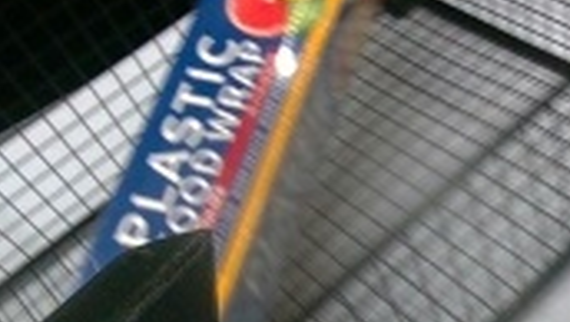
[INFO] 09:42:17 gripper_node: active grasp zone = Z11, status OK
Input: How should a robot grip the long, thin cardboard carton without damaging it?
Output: Gently, around its middle, without crushing it
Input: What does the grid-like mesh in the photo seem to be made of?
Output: It seems to be made of thin, dark metal wire.
Input: distance from the point at (303, 147) to the point at (458, 227) in inches? A rough figure will do. Leave out the unit.
Output: 4
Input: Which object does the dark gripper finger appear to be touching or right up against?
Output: The box of plastic food wrap
Input: Check: the spot @ (233, 94) nearer than 20 inches to camera?
Output: Yes
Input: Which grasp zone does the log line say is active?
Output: The active grasp zone is Z11.
